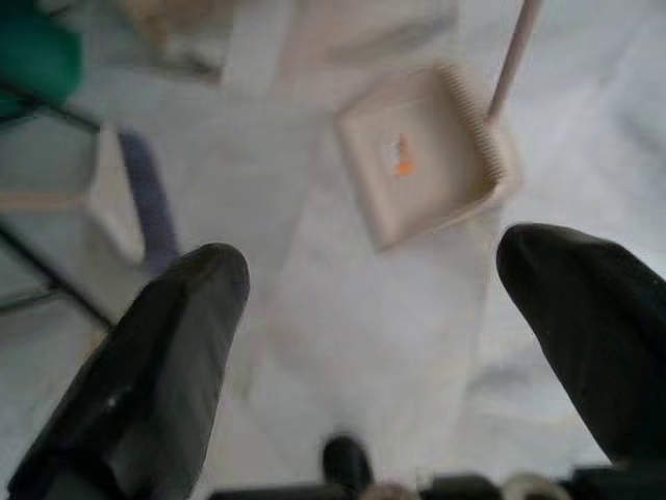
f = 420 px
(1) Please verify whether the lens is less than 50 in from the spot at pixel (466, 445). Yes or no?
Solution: yes
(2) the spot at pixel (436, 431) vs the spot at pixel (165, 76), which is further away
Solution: the spot at pixel (165, 76)
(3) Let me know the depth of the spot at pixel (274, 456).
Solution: 24.9 in
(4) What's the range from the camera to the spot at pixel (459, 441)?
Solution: 23.7 in
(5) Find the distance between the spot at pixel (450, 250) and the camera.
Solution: 25.9 in
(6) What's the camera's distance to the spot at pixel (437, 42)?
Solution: 30.1 in
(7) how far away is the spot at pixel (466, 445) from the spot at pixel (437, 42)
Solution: 26.4 in
